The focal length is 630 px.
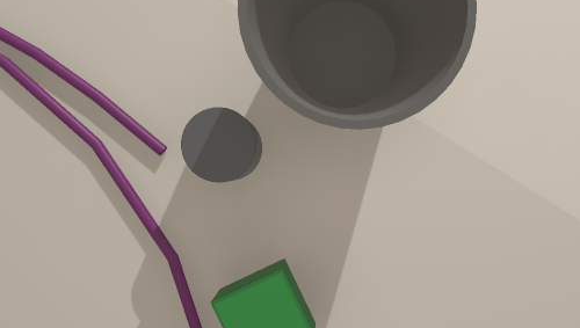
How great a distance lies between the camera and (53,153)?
0.30 m

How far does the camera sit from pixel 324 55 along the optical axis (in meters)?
0.29

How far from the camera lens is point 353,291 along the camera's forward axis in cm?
29.3

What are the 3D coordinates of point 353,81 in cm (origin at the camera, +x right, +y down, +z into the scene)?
(2.9, -3.8, 28.9)

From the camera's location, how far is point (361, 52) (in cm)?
28.9

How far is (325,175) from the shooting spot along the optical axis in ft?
0.96

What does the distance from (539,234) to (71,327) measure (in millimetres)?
226

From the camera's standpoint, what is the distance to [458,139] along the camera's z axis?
292 millimetres

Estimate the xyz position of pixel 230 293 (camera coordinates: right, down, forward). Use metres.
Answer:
(-0.025, 0.055, 0.262)

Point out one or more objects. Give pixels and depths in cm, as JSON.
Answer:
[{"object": "cup", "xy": [356, 21], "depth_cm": 28.9}, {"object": "cylinder", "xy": [220, 145], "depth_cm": 25.8}, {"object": "block", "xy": [265, 315], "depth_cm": 26.0}]

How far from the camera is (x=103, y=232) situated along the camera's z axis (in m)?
0.30

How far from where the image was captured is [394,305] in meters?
0.29
